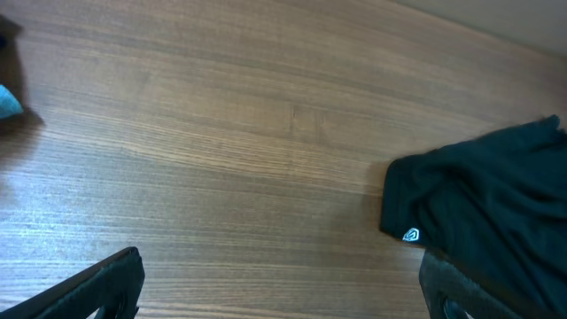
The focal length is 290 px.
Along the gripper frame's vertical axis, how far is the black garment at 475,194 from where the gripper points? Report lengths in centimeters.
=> Down by 11.9 cm.
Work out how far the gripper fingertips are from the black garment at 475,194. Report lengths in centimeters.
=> Approximately 34.5 cm.
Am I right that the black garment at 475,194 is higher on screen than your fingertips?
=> Yes.
